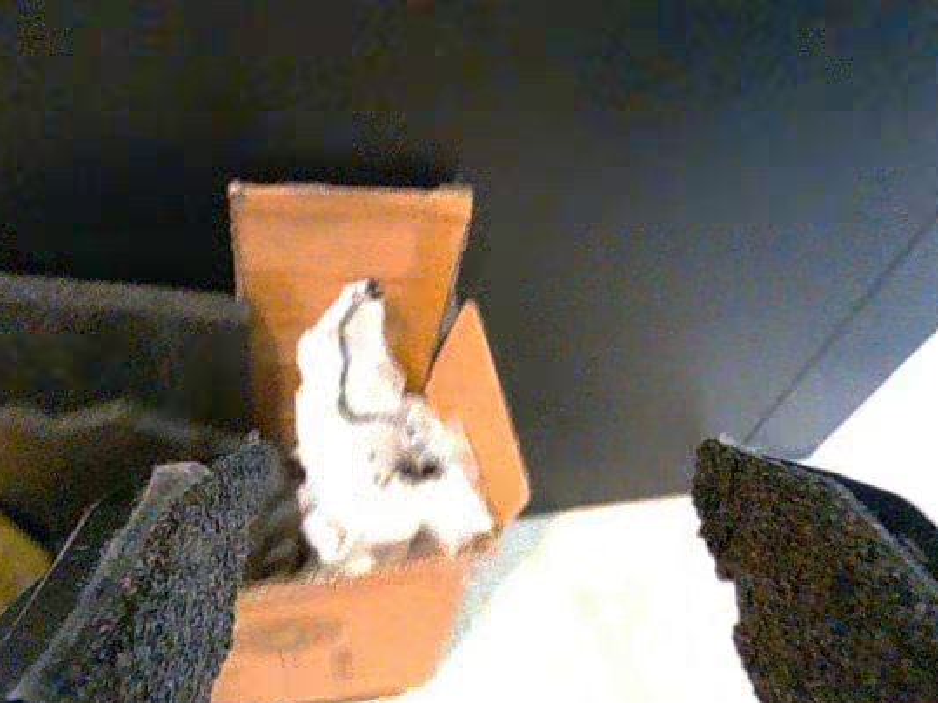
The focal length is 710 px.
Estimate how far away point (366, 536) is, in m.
0.454
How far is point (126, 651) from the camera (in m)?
0.068
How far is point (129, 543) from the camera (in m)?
0.074
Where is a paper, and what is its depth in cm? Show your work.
Location: (373, 453)
Opposite edges: (330, 303), (403, 546)
Size in pixels = √((403 − 330)² + (546 − 303)²) = 254 px
True size ≈ 16.4 cm
Distance from the camera = focal length × true size ÷ size in pixels = 710 × 16.4 ÷ 254 = 45.8 cm
